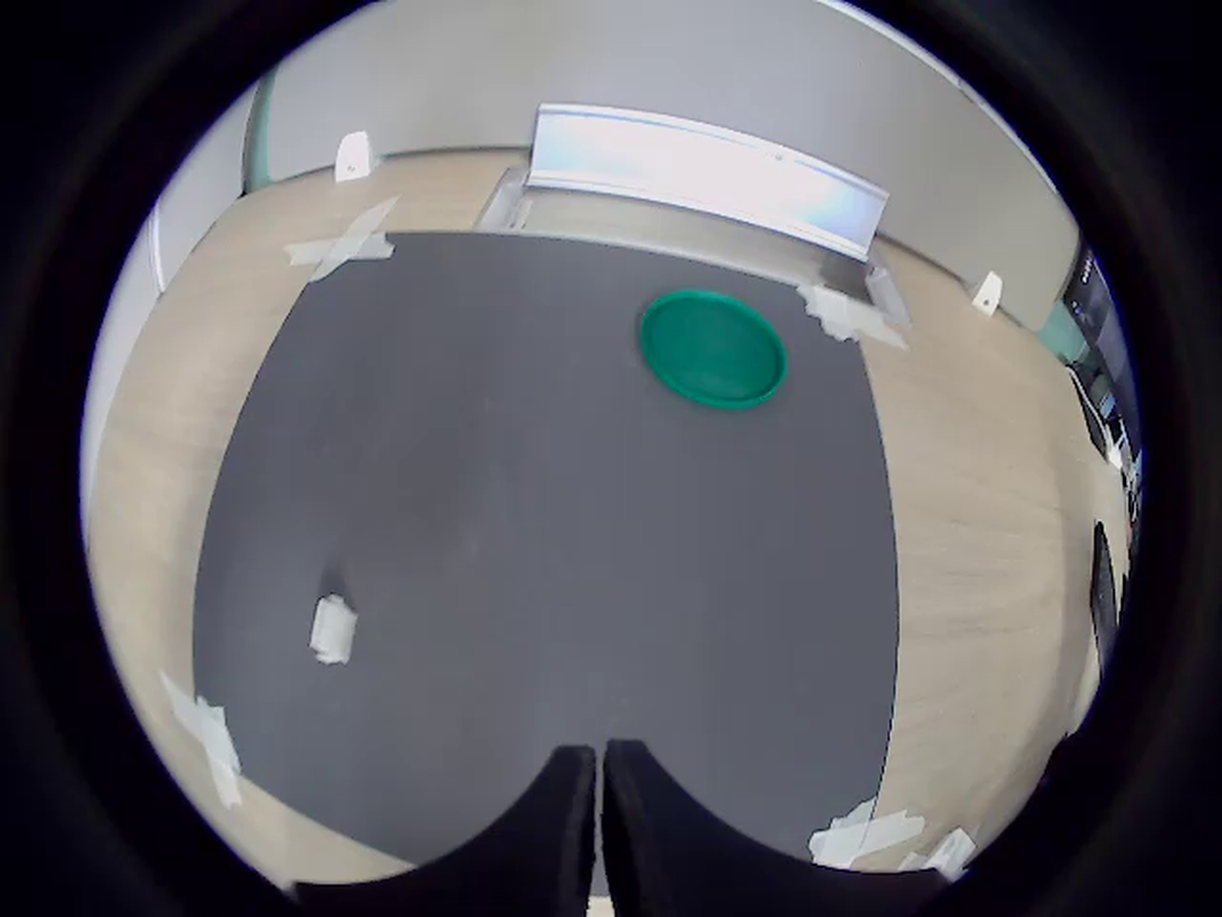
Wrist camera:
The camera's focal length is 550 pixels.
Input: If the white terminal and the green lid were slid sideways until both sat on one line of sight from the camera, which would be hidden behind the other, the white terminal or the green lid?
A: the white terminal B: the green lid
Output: B: the green lid
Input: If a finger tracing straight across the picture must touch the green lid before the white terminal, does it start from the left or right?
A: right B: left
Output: A: right
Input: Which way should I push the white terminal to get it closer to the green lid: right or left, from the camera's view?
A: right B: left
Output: A: right
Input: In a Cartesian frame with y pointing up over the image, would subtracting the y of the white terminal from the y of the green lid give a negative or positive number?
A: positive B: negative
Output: A: positive
